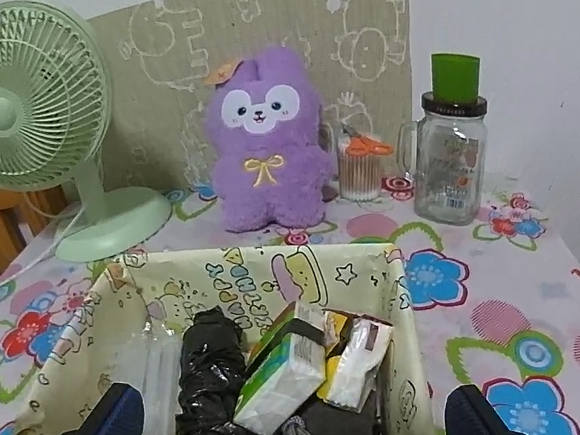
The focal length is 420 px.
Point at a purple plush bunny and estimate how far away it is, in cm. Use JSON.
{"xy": [260, 122], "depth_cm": 43.7}
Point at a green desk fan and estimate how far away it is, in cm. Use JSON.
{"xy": [24, 85], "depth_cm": 30.2}
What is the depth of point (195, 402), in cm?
22.2
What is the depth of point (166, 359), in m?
0.265
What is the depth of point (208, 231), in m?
0.490
